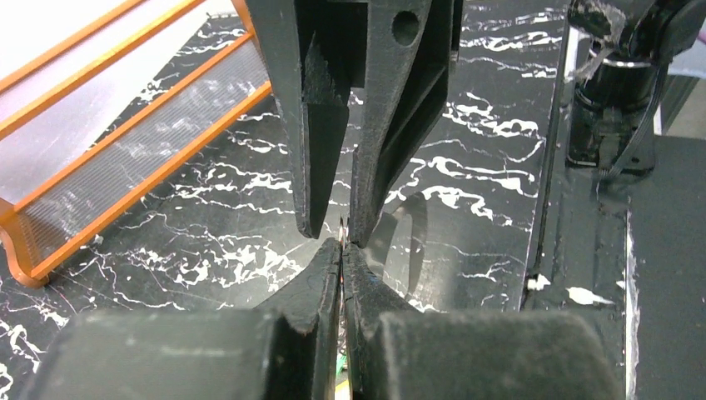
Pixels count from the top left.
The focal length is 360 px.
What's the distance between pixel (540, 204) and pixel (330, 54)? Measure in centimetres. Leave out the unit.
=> 27.7
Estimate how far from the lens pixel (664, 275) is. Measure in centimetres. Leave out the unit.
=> 27.4
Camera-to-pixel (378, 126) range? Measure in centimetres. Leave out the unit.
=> 12.0
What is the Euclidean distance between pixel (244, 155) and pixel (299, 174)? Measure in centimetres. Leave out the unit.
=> 38.1
